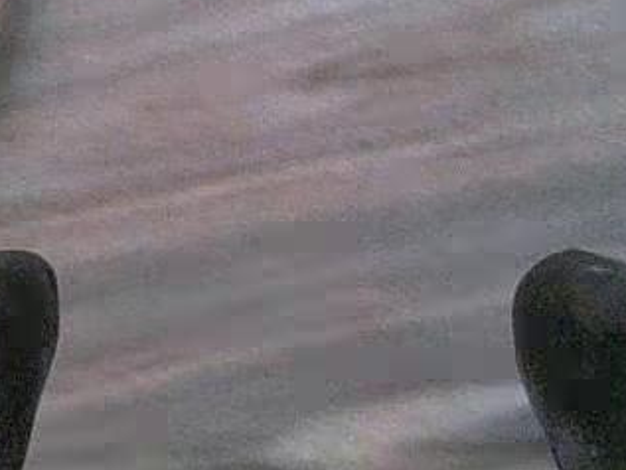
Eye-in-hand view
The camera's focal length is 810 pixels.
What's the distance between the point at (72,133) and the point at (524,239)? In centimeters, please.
12.3cm.

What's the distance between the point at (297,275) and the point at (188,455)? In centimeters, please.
4.5cm.

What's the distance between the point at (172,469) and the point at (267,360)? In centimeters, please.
2.7cm.

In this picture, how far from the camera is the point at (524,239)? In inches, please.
6.7in.

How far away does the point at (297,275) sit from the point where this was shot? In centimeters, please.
17.1cm.

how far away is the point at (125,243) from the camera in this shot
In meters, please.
0.184m.

